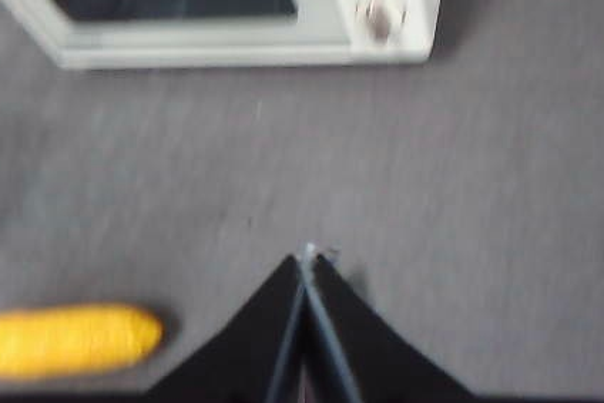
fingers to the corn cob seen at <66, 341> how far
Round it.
35 cm.
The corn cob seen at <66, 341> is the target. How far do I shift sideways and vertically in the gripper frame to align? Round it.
Left 16 cm, then down 20 cm.
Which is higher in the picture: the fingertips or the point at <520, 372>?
The fingertips.
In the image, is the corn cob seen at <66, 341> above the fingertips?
No.
